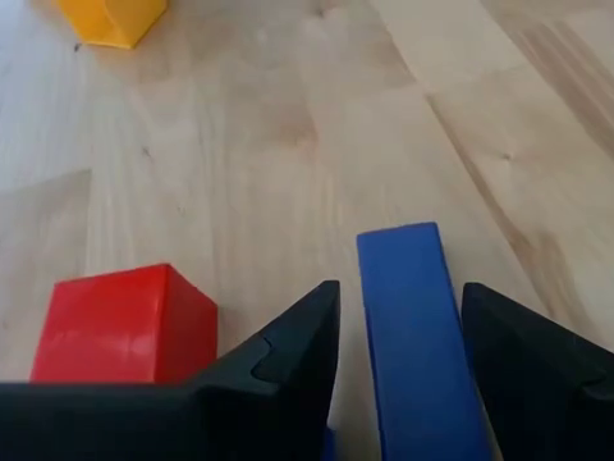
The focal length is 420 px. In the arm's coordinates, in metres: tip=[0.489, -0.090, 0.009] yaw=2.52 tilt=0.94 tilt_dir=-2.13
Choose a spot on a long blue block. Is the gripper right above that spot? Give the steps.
Long blue block: pixel (415, 336)
Where the gripper would land: (402, 306)
Offset right in the picture ≈ 0.003 m
Offset up in the picture ≈ -0.009 m
Picture right, in the arm's axes = (cos(yaw), sin(yaw)) = (cos(2.52), sin(2.52)) = (-0.813, 0.582)
Picture up, in the arm's axes = (-sin(yaw), cos(yaw)) = (-0.582, -0.813)
Move = offset right · picture right + offset up · picture up = 0.003 · (-0.813, 0.582) + (-0.009) · (-0.582, -0.813) = (0.003, 0.009) m
Goal = tip + move = (0.489, -0.090) + (0.003, 0.009) = (0.492, -0.081) m
Distance to move = √(0.003² + 0.009²) = 0.009 m
Lined up (within 0.02 m)? 0.009 < 0.02, so yes
